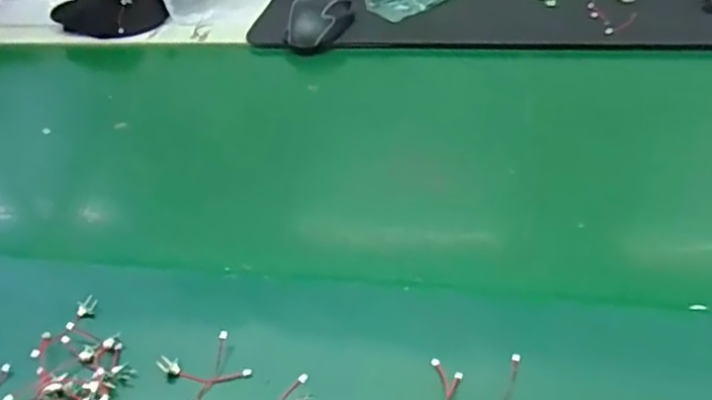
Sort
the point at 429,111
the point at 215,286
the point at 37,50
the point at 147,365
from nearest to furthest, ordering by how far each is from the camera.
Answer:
the point at 147,365, the point at 215,286, the point at 429,111, the point at 37,50

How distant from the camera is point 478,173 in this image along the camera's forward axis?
0.72m

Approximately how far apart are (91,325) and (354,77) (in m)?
0.42

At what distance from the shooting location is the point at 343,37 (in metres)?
0.81

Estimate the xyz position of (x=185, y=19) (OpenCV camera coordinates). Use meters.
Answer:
(-0.244, -0.260, 0.913)

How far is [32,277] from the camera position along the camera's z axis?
1.696 ft

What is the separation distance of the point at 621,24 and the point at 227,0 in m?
0.55

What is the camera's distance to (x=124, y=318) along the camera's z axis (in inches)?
19.24

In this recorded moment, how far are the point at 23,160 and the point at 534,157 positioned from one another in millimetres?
913

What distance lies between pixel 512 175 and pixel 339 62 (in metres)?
0.25

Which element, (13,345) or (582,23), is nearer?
(13,345)

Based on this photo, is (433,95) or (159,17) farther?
(159,17)

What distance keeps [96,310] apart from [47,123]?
732 mm

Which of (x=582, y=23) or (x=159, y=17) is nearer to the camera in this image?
(x=582, y=23)

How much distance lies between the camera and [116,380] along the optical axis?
0.44 metres

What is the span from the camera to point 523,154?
0.72 meters

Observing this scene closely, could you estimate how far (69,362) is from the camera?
17.90 inches

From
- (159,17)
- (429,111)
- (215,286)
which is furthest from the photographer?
(159,17)

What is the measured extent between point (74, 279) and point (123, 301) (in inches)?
1.82

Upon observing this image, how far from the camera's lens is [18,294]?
507mm

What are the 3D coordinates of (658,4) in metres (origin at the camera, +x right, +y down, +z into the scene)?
(0.382, -0.248, 0.815)

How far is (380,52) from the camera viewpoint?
78.9cm

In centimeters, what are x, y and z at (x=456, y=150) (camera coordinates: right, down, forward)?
(11.3, -5.6, 72.2)
